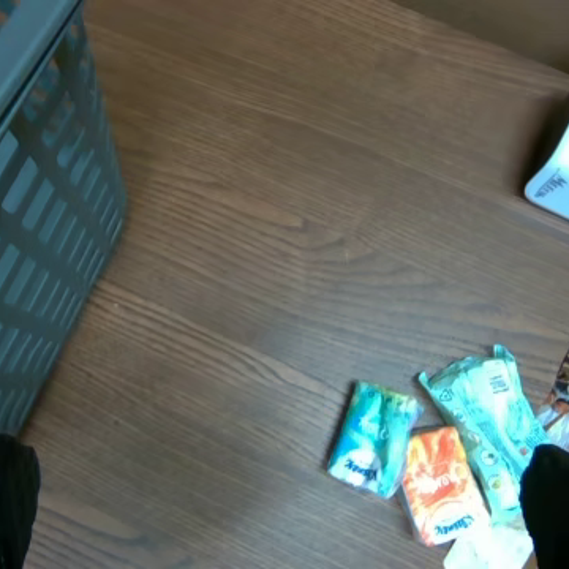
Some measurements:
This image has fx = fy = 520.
the orange packet physical width ... 5.3 cm
